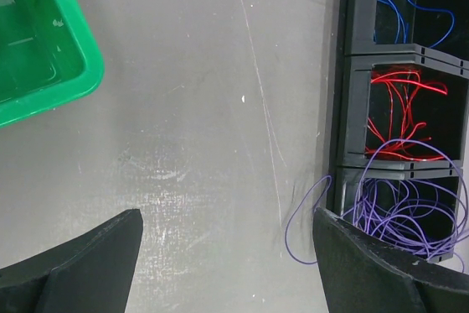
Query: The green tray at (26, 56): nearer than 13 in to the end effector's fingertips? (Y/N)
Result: Y
